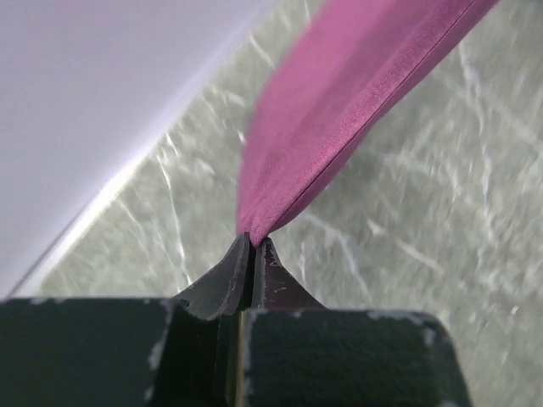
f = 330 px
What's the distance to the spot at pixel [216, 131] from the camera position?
Approximately 429 millimetres
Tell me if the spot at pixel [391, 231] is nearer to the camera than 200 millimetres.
Nope
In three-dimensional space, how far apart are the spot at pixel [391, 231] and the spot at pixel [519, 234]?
Approximately 137 millimetres
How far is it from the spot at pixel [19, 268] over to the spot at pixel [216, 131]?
Approximately 282 millimetres
